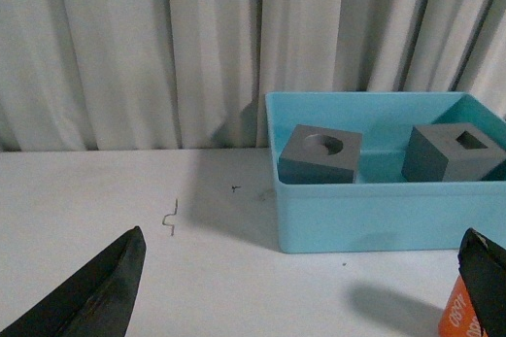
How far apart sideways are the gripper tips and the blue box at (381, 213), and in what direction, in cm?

Probably 11.9cm right.

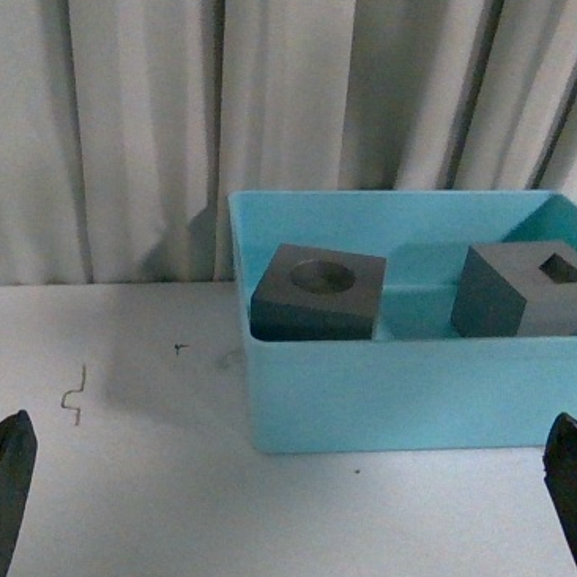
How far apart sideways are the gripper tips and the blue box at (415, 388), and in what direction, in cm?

Probably 11.7cm right.

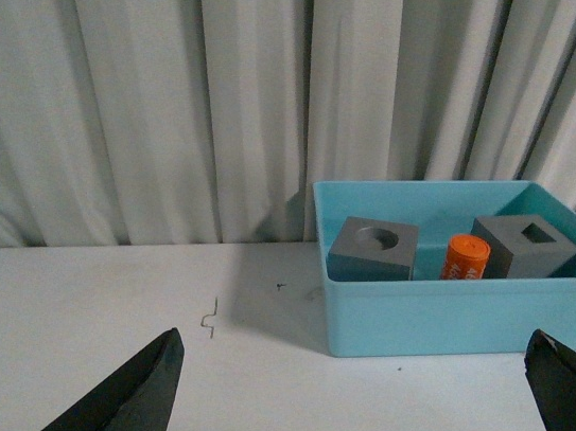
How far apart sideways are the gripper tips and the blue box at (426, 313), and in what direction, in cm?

Probably 10.6cm right.

